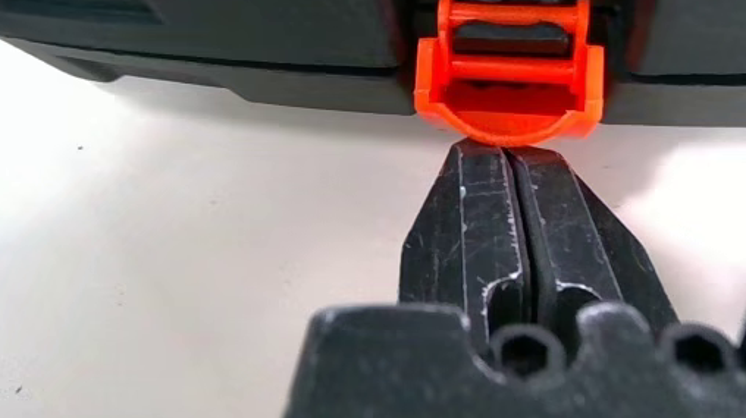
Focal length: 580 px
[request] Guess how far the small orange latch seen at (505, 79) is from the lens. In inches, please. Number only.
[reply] 3.3
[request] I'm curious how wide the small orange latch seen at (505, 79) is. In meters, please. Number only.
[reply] 0.026
